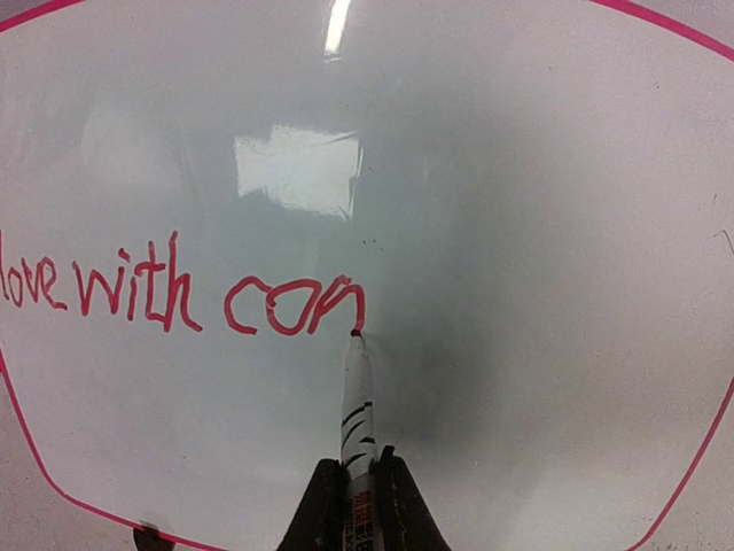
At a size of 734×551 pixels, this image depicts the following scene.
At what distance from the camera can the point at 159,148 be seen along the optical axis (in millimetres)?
130

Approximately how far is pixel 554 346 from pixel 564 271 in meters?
0.032

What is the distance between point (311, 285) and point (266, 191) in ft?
0.123

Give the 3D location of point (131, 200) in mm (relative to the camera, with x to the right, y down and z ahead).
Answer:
(-89, -31, 136)

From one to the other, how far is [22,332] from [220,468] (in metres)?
0.134

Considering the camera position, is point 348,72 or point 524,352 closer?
point 348,72

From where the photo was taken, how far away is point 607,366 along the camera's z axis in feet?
0.485

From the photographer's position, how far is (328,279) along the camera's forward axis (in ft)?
0.465

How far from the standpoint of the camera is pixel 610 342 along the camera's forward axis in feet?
0.473

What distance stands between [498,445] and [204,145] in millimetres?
176

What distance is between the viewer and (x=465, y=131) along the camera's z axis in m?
0.123

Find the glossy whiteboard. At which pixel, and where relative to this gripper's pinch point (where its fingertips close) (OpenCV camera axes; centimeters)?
(516, 230), offset (5.4, -6.8, 3.8)

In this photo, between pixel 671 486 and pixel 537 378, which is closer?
pixel 537 378

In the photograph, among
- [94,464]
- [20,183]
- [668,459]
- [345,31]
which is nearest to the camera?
[345,31]

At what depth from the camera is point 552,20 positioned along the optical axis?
4.28 inches

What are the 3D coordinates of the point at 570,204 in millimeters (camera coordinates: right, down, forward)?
(77, -27, 128)

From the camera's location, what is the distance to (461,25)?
0.112 meters

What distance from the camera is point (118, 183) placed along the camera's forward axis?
134mm
